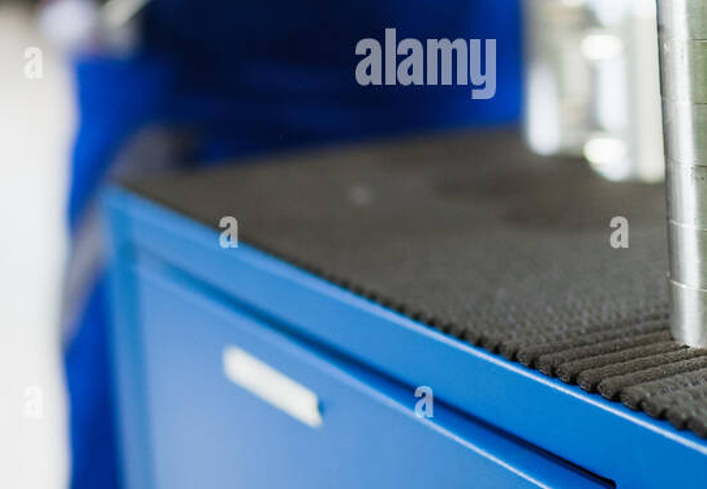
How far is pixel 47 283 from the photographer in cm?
380

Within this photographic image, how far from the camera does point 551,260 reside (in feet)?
2.93

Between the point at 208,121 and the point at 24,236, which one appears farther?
the point at 24,236

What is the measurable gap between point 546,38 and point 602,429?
20.4 inches

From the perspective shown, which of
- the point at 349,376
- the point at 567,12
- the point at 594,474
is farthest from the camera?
the point at 567,12

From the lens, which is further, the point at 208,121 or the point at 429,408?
the point at 208,121

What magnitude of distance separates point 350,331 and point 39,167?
435 centimetres

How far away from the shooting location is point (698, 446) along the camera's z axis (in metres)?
0.61

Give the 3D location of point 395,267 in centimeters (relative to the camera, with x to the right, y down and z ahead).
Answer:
(3, 1, 90)

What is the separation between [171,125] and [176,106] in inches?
0.8

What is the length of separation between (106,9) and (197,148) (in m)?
0.17

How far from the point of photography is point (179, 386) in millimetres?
1120

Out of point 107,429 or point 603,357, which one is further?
point 107,429

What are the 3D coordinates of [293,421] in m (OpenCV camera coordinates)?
(-0.04, 0.11, 0.93)

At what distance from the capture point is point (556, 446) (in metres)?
0.70

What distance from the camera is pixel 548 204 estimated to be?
3.41ft

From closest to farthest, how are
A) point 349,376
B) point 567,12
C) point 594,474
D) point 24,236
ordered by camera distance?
point 594,474 < point 349,376 < point 567,12 < point 24,236

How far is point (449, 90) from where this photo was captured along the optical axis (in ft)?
4.94

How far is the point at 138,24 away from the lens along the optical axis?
1.47 metres

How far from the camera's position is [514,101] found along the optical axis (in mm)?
1568

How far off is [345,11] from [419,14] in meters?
0.08

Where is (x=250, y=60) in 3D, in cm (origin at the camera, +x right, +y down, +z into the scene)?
(-10, -18, 146)

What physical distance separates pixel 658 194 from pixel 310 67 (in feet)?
1.70
